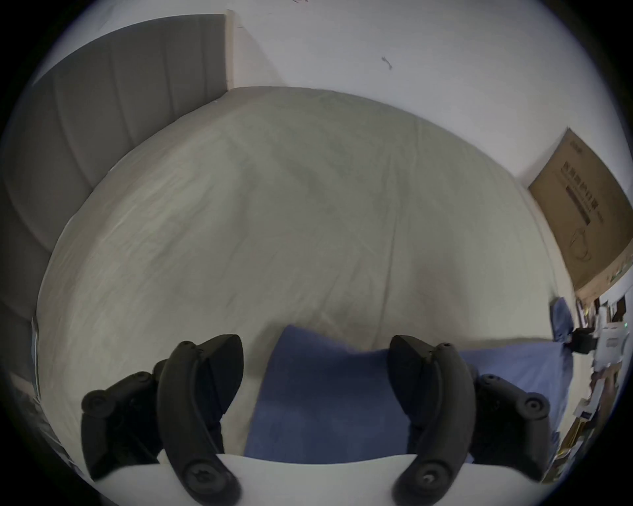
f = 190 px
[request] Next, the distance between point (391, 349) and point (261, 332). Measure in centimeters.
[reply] Just about 8.5 cm.
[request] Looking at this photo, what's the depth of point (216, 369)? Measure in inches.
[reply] It's roughly 2.7 in from the lens.
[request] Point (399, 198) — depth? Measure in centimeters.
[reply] I'd say 19.9 cm.
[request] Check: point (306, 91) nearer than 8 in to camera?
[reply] no
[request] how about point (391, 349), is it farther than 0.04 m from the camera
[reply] yes
